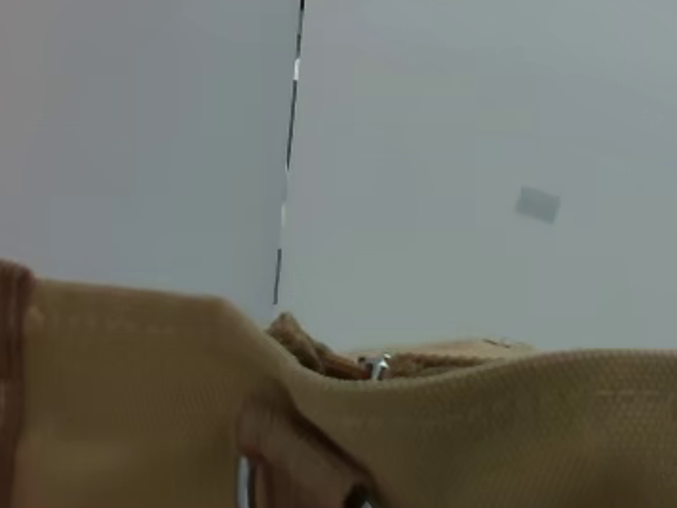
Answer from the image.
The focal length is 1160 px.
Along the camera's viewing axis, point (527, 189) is eighty-one centimetres out.
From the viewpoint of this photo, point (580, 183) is eighty centimetres away.
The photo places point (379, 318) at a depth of eighty-five centimetres.
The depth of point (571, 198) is eighty centimetres.
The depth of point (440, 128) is eighty-four centimetres.
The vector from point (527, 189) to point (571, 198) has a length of three centimetres.
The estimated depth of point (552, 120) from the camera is eighty-one centimetres.
